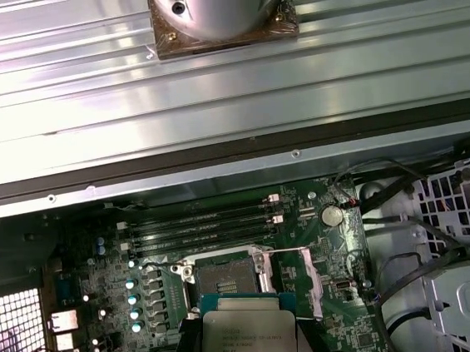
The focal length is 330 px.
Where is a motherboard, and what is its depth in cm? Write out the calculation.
Pixel: (141, 264)
Edges: (61, 273), (369, 273)
Apparent size = 369 - 61 = 308 px
Real size ≈ 30.2 cm
Depth = focal length · real size / apparent size = 330 · 30.2 / 308 = 32.4 cm
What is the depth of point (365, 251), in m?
0.322
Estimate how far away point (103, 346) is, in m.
0.313
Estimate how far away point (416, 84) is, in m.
0.354
